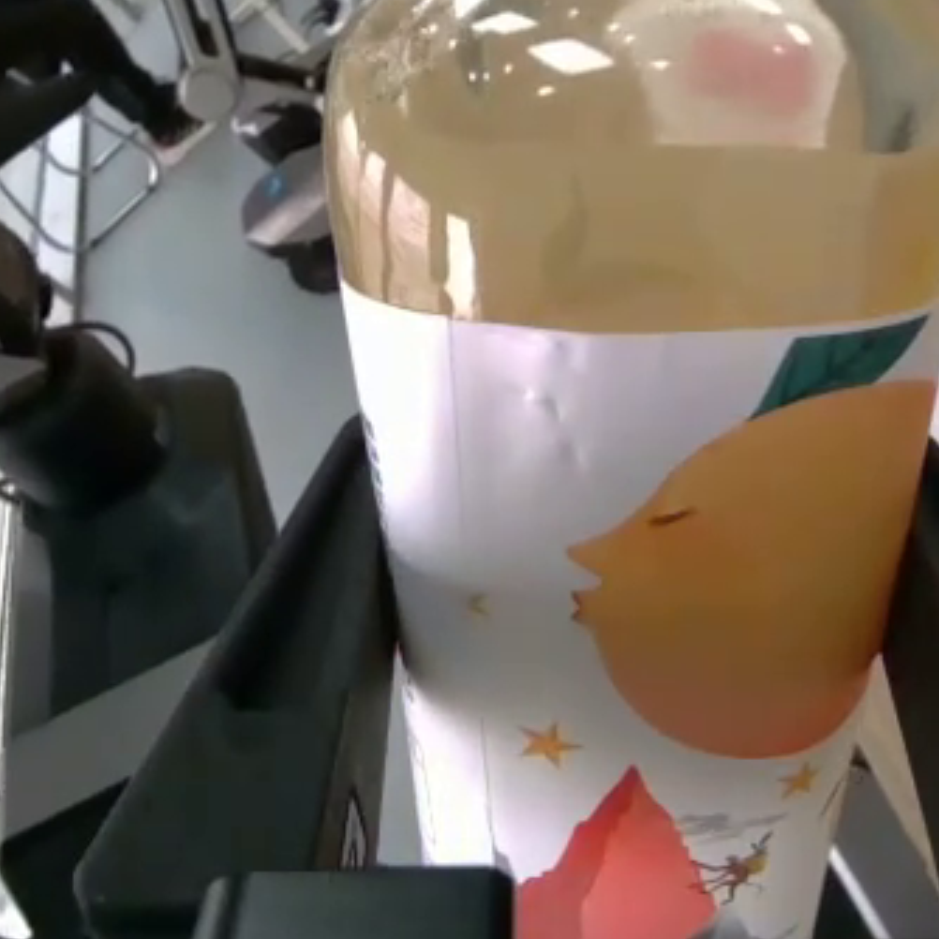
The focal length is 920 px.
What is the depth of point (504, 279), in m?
0.071
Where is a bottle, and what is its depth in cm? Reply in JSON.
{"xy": [662, 454], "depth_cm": 7.6}
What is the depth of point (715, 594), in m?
0.083
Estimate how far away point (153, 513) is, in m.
0.498
